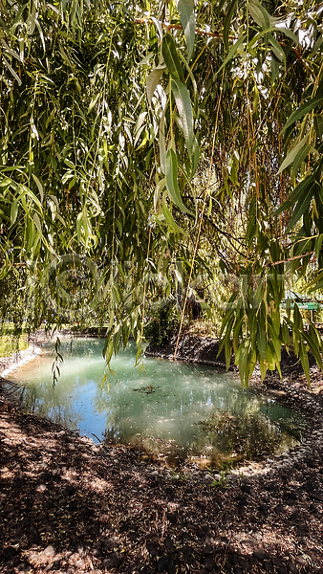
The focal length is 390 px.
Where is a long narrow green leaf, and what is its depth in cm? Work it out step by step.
Pixel: (184, 111)
Endpoints: (177, 79), (191, 152)
Apparent size = sqrt((191 - 177)^2 + (152 - 79)^2) = 74 px
True size: about 11.0 cm
Depth = focal length * true size / apparent size = 390 * 11.0 / 74 = 58.0 cm
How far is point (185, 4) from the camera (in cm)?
58.0
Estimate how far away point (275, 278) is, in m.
0.740
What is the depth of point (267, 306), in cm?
74.7
